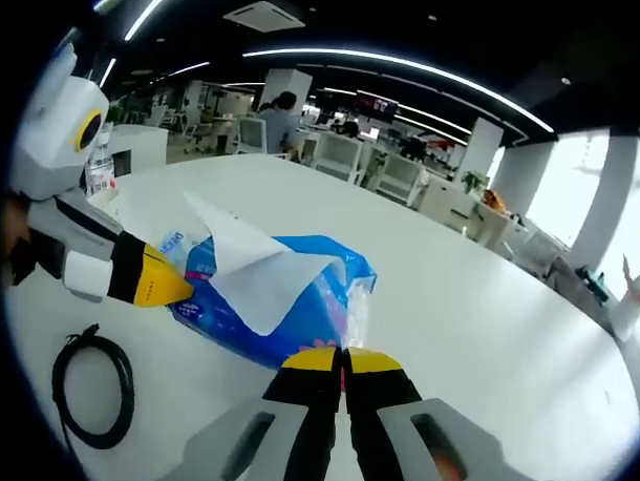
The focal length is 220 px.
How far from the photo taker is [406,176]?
244.6cm

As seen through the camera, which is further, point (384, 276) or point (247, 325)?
point (384, 276)

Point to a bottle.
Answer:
(100,171)

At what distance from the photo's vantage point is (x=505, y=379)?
0.642 feet

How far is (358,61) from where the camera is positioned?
358.5 centimetres

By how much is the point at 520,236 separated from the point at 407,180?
169.9cm

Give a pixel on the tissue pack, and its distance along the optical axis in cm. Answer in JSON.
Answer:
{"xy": [297, 308], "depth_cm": 11.4}

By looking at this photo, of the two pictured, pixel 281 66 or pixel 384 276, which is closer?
pixel 384 276

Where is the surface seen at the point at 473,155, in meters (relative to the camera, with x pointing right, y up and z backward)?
(3.470, 1.997, -3.926)

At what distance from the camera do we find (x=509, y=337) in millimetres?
279

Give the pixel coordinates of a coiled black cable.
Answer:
(92, 387)

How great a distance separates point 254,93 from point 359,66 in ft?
8.865

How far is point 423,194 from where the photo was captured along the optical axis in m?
2.634

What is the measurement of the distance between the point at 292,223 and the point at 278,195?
0.154 m

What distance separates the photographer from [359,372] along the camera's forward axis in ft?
0.265

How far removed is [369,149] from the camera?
8.675ft

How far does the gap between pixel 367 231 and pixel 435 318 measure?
268 mm

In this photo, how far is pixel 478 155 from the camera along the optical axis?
3862mm

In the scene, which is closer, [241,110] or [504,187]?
[504,187]

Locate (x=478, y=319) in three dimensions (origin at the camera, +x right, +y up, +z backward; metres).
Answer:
(0.292, -0.146, -0.314)
